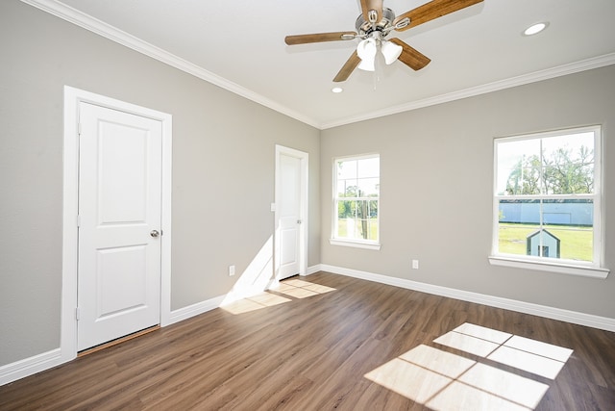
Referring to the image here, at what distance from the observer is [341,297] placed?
3.38 meters

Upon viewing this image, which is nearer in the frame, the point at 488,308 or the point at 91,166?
the point at 91,166

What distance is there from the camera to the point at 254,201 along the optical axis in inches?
138

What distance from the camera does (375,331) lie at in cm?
251

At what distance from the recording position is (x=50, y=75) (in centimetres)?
191

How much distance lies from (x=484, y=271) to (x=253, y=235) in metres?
3.09

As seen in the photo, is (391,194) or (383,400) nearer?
(383,400)

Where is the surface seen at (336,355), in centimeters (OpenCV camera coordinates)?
(25, 128, 211)

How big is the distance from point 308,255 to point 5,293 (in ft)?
11.7

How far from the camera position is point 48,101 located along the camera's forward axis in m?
1.91

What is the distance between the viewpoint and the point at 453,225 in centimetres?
342

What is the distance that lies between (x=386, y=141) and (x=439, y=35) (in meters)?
1.84

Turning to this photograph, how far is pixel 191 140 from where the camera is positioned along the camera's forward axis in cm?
279

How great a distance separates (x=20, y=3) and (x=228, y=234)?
2.51 meters

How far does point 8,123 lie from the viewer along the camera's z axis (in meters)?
1.74

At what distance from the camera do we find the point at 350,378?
1.82m

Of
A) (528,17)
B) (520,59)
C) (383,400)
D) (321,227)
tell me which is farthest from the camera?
(321,227)

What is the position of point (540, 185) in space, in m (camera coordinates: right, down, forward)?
(2.75, -0.24, 2.93)

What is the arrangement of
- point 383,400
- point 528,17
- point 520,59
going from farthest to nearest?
point 520,59
point 528,17
point 383,400

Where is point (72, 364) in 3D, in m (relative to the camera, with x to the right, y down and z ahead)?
(-1.85, 1.25, 1.95)

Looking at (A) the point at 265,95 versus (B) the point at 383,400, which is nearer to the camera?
(B) the point at 383,400

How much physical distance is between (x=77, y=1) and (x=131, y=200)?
5.18 ft

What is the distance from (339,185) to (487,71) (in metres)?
2.61
